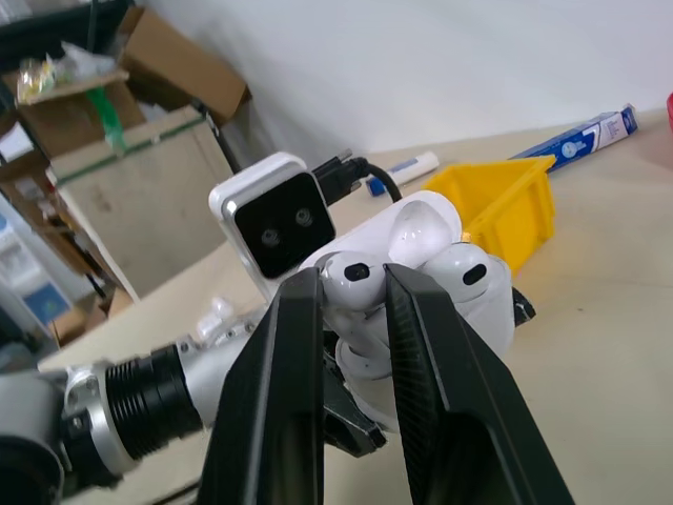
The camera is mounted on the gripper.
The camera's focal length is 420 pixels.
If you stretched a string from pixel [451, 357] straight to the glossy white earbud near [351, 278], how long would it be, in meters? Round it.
0.04 m

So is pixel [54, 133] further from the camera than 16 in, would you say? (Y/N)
Y

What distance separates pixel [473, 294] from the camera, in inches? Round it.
5 in

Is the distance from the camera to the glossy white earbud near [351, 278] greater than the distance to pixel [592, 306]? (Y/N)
N

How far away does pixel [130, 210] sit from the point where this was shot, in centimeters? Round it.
107 cm

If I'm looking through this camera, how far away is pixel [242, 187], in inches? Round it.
7 in

